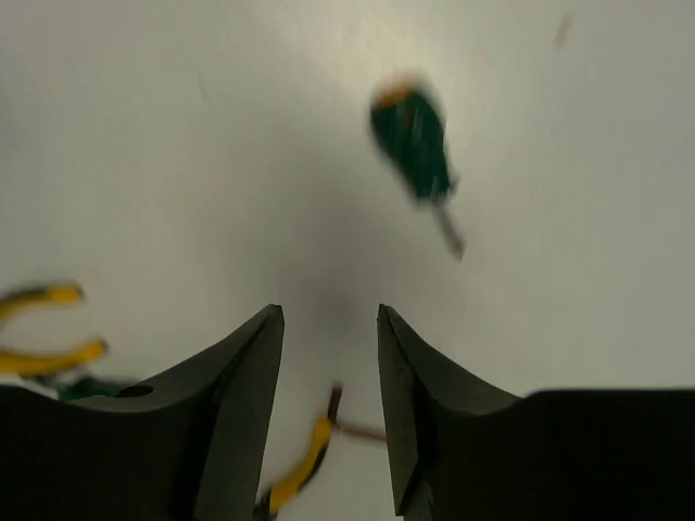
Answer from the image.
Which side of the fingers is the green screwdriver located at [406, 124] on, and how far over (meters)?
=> right by 0.033
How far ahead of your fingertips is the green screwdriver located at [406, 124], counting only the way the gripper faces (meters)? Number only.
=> 0.096
